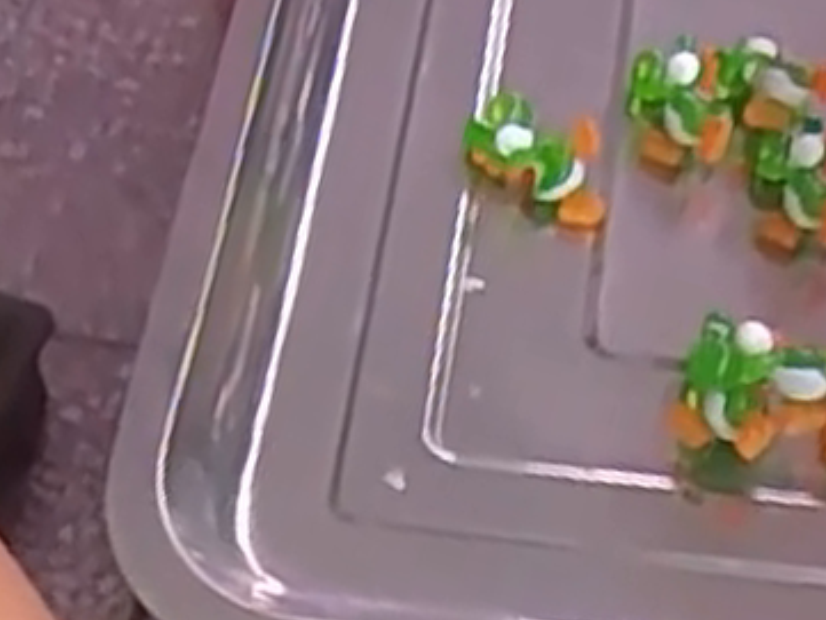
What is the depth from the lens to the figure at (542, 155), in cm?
42.5
